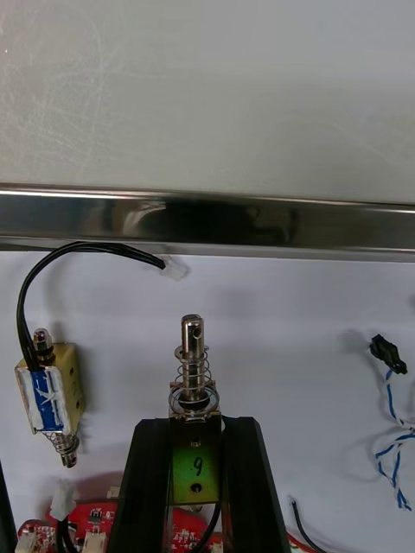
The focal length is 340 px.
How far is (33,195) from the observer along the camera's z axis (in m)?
0.074

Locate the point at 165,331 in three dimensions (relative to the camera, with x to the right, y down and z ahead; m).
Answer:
(-0.012, 0.023, 0.122)

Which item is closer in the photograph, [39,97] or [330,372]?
[39,97]

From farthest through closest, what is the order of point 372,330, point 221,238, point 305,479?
point 305,479 > point 372,330 > point 221,238

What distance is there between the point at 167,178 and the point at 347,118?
2.26 inches

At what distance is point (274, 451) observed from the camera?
0.474 ft

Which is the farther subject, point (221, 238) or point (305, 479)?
point (305, 479)

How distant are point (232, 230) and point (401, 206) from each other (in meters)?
0.040

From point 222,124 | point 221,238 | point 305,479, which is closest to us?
point 221,238

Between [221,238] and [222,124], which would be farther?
[222,124]

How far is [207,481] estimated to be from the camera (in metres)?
0.093

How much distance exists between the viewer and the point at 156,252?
0.364ft

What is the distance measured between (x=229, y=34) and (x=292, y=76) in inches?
0.83

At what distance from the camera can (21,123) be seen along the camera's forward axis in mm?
98

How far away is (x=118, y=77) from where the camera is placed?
0.311 ft

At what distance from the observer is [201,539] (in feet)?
0.468

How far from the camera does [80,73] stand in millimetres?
94

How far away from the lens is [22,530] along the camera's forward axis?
5.50 inches

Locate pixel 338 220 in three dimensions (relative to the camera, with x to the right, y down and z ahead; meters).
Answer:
(0.033, -0.011, 0.080)

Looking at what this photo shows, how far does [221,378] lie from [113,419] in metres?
0.047

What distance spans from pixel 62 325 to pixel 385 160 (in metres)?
0.120

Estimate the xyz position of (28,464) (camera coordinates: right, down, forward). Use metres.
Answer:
(-0.072, 0.083, 0.142)

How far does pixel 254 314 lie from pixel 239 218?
5.2cm
